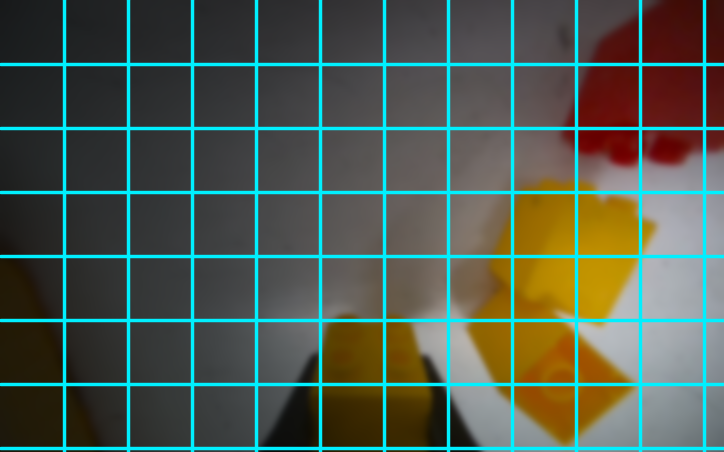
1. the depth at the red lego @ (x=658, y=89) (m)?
The range from the camera to the red lego @ (x=658, y=89) is 0.080 m.
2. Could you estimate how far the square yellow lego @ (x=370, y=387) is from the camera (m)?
From where the picture was taken, the square yellow lego @ (x=370, y=387) is about 0.070 m away.
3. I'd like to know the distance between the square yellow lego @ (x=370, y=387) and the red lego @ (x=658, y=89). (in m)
As the crow flies, the square yellow lego @ (x=370, y=387) to the red lego @ (x=658, y=89) is 0.123 m.
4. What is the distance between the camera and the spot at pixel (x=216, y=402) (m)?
The spot at pixel (x=216, y=402) has a depth from the camera of 0.148 m.
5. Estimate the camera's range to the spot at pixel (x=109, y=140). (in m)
The spot at pixel (x=109, y=140) lies at roughly 0.125 m from the camera.
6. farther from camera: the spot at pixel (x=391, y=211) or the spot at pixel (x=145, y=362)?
From the camera's viewpoint, the farther of the spot at pixel (x=391, y=211) and the spot at pixel (x=145, y=362) is the spot at pixel (x=145, y=362).
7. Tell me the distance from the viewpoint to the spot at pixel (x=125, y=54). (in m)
The spot at pixel (x=125, y=54) lies at roughly 0.118 m from the camera.
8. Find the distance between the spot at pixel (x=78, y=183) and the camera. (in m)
The depth of the spot at pixel (x=78, y=183) is 0.130 m.
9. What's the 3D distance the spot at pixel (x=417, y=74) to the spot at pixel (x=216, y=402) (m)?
The straight-line distance between the spot at pixel (x=417, y=74) and the spot at pixel (x=216, y=402) is 0.197 m.
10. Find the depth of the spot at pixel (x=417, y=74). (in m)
Judging by eye, the spot at pixel (x=417, y=74) is 0.111 m from the camera.
